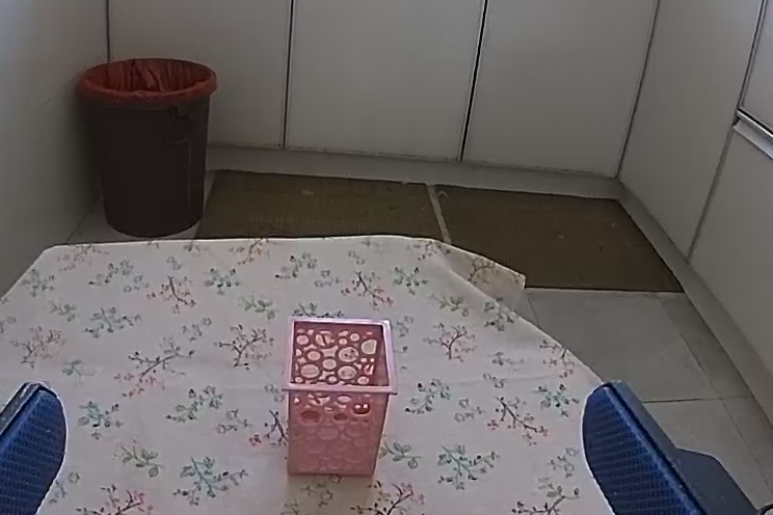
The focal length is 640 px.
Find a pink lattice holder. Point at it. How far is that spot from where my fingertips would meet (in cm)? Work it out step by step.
Where the fingertips would meet: pixel (326, 379), depth ≈ 13.1 cm
Pink lattice holder: pixel (324, 427), depth ≈ 43.7 cm
Forward = object depth − fingertip depth = 43.7 − 13.1 = 30.6 cm
Right of the fingertips ≈ -0.2 cm
Down from the fingertips ≈ 11.8 cm
Straight-line distance = √(forward² + right² + down²) = √(30.6² + (-0.2)² + 11.8²) = 32.8 cm
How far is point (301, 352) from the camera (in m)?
0.483
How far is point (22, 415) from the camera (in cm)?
9.5
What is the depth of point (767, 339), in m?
0.852
